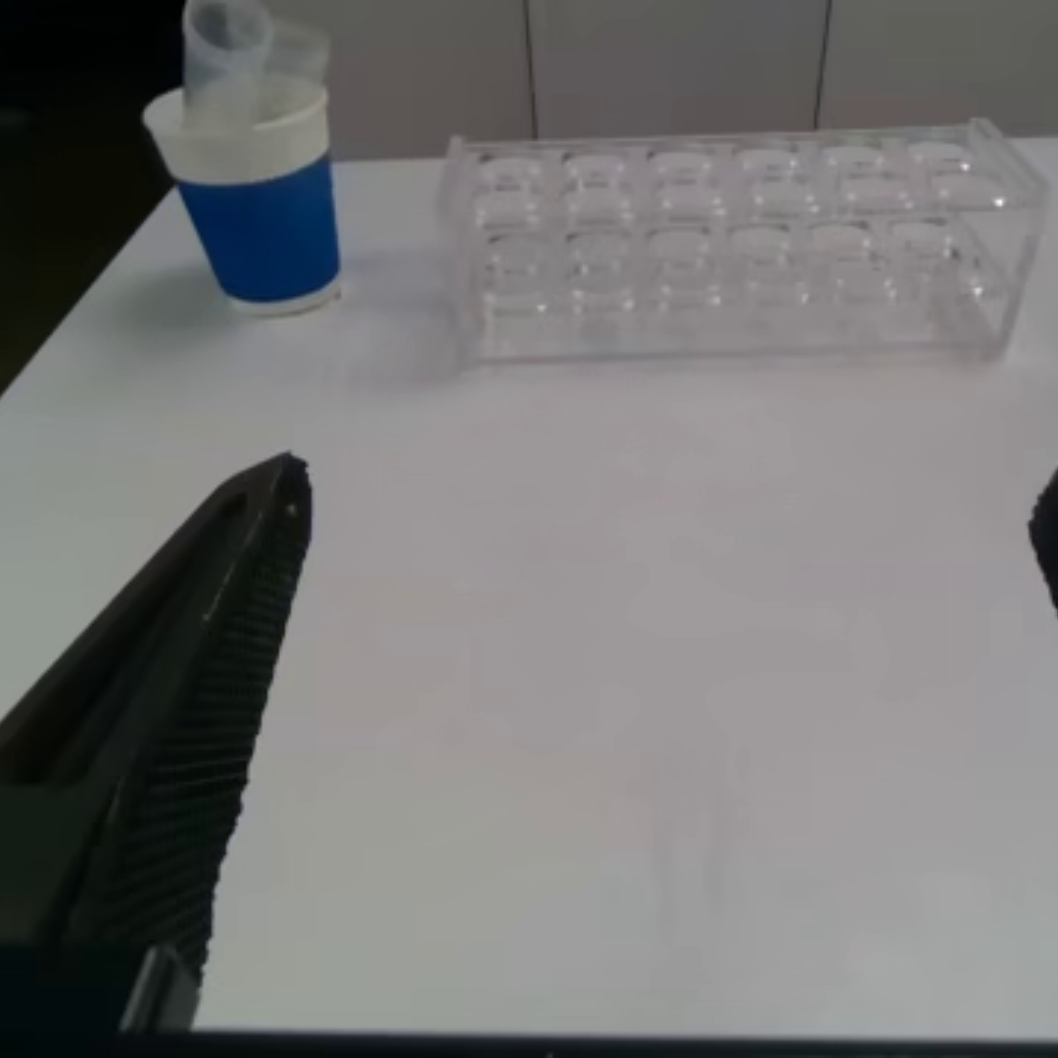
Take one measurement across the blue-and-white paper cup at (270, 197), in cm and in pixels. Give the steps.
True size: about 6.2 cm
Opposite edges: (188, 205), (331, 192)
Apparent size = sqrt((331 - 188)^2 + (205 - 192)^2) = 144 px
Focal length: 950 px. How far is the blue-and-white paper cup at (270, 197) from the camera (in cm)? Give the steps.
Distance = focal length * true size / apparent size = 950 * 6.2 / 144 = 40.9 cm
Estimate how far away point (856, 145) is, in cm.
40.7
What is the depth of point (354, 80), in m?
1.196
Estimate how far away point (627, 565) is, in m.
0.320
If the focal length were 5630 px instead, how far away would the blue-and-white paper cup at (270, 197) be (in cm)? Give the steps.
Distance = focal length * true size / apparent size = 5630 * 6.2 / 144 = 242.4 cm
